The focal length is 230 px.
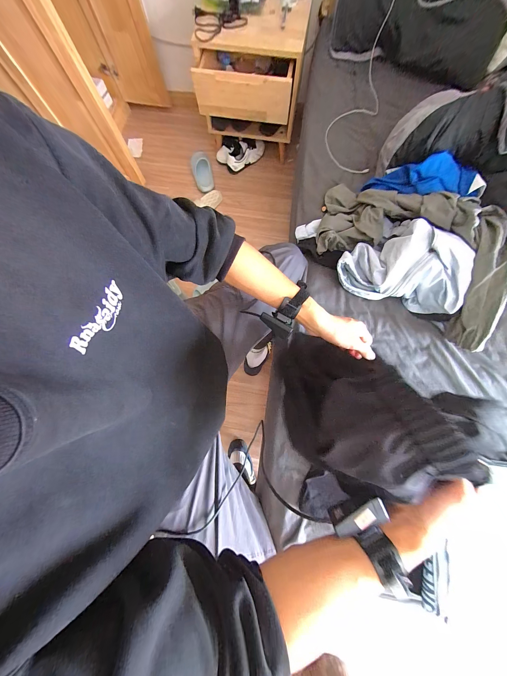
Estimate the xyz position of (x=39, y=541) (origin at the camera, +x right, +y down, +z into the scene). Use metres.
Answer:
(-0.169, 0.160, 0.180)

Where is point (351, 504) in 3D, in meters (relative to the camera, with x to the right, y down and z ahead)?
(0.129, 0.219, 0.301)

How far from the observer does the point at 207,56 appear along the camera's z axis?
3.198 feet

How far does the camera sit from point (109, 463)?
268mm

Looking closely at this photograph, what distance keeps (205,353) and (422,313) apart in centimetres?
62.4

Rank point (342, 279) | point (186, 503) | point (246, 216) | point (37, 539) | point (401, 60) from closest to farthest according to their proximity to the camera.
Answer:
point (37, 539) → point (186, 503) → point (342, 279) → point (401, 60) → point (246, 216)

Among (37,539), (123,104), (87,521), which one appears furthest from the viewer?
(123,104)

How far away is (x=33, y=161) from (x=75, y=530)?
0.310 meters

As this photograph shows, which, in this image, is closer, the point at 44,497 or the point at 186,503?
the point at 44,497

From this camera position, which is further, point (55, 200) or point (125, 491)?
point (125, 491)

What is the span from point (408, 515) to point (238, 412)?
2.594ft

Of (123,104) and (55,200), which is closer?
(55,200)

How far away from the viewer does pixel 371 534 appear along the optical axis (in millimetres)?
289

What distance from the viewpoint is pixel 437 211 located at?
55.1 cm

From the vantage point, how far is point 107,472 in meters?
0.261

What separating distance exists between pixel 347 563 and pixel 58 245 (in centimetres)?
45.0

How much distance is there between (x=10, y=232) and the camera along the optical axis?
16.3 centimetres

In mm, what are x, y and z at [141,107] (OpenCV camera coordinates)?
(-753, -1553, 1536)

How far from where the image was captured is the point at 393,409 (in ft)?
0.935

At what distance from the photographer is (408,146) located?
0.624 meters

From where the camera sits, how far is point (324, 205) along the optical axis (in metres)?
0.745

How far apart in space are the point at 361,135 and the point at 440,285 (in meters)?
0.706

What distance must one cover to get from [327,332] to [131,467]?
14.34 inches
